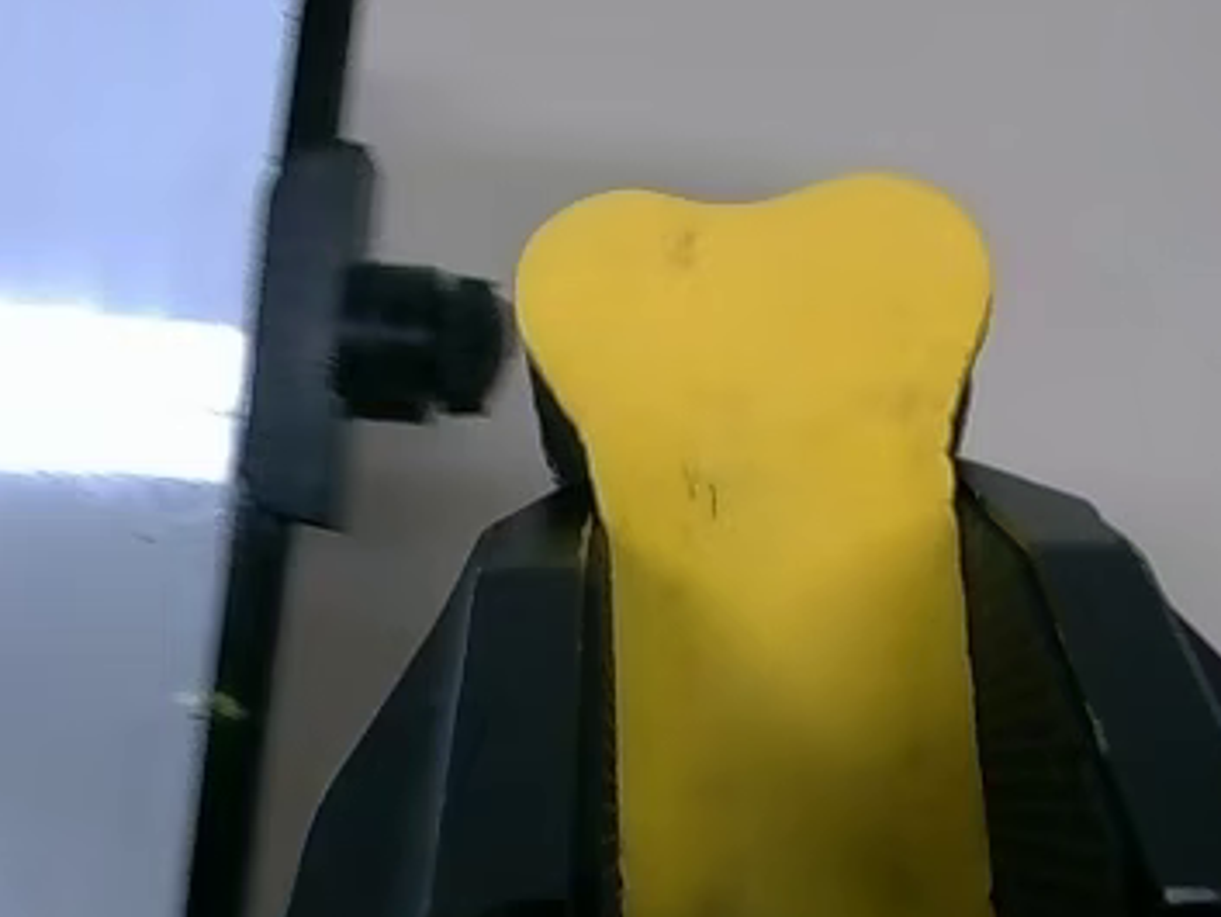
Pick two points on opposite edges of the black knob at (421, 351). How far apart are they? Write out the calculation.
Real span ≈ 1.4 cm
Edge pixels: (421, 268), (421, 420)
Span in pixels = 420 − 268 = 152 px
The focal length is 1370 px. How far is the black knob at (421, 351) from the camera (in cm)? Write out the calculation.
Depth = focal length × real span ÷ span in pixels = 1370 × 1.4 ÷ 152 = 12.6 cm
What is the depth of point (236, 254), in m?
0.121
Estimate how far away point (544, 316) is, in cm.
10.1
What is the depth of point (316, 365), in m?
0.119
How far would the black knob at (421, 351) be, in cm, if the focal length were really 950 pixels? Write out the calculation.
Depth = focal length × real span ÷ span in pixels = 950 × 1.4 ÷ 152 = 8.8 cm
